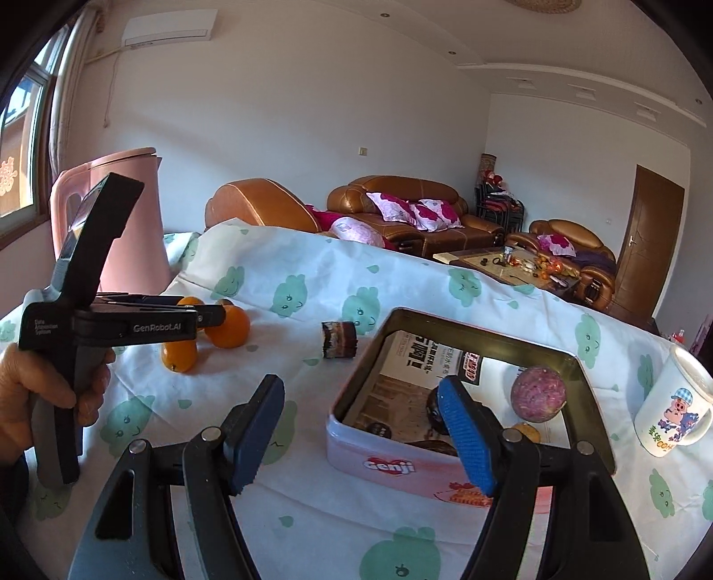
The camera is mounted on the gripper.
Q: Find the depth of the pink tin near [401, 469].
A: Approx. 5.2 in
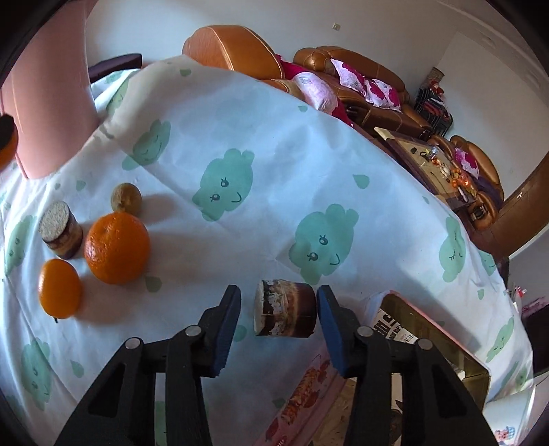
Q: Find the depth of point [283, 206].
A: Approx. 6.4 in
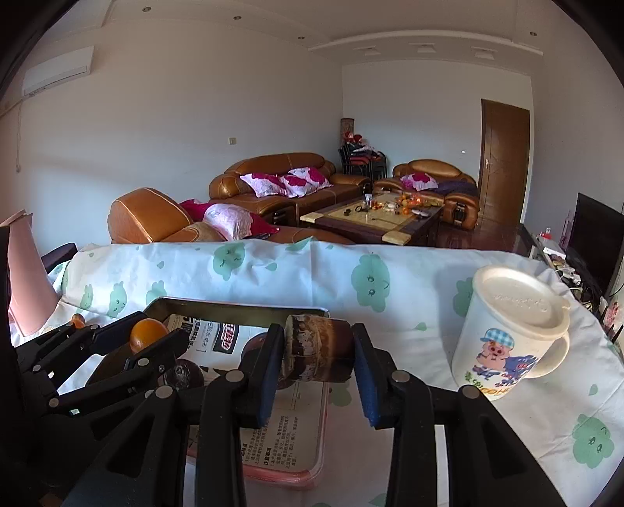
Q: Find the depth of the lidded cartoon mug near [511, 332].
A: Approx. 4.5 in
